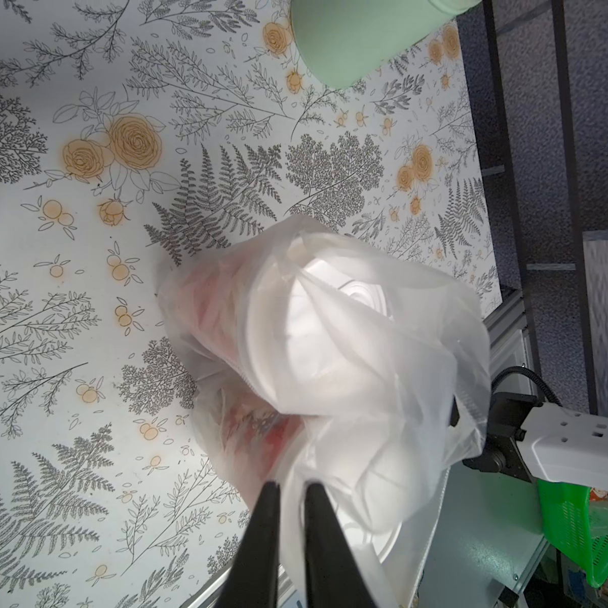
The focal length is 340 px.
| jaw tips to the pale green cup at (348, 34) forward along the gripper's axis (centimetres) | 30.8 |
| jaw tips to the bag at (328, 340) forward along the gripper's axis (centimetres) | 6.6 |
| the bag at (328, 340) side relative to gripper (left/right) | right |
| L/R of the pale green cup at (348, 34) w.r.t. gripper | right |
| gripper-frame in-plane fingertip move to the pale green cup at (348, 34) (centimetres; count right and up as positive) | [5.5, 15.0] |
